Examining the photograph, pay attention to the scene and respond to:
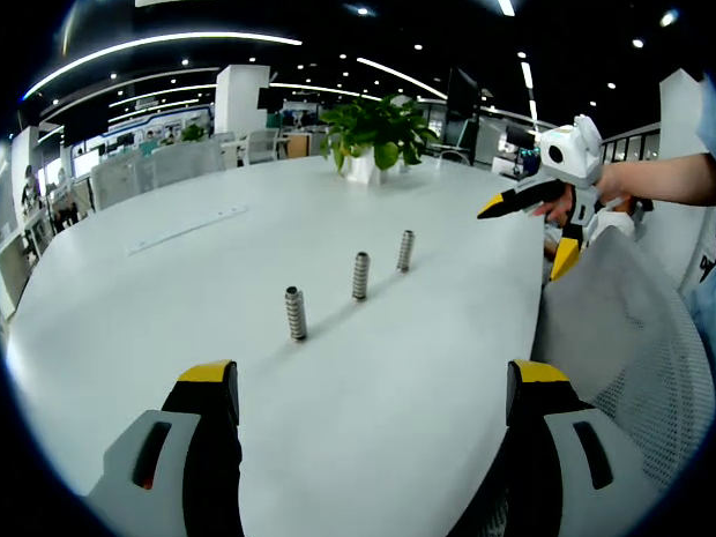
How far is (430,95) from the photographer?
16.037ft

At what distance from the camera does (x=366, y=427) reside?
0.16m

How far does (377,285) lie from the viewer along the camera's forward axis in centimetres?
30.9

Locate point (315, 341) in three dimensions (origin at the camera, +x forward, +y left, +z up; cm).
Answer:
(22.7, 4.1, -7.0)

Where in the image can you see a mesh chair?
(611, 337)

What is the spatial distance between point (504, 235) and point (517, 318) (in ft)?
1.01

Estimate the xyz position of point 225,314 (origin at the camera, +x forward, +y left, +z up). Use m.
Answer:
(0.241, 0.147, -0.052)

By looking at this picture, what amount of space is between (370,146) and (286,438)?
28.00 inches

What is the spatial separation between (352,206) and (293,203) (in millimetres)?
140

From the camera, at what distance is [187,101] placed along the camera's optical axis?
3.96 m

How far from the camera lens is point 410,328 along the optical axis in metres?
0.25

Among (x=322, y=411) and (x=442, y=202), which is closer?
(x=322, y=411)

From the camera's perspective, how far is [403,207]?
578 mm

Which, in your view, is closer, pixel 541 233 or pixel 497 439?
pixel 497 439

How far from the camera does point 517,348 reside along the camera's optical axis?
22.0 cm

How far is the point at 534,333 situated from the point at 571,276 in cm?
11.8

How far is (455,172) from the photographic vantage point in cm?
121.1

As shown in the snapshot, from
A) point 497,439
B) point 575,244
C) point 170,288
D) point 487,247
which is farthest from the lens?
point 487,247
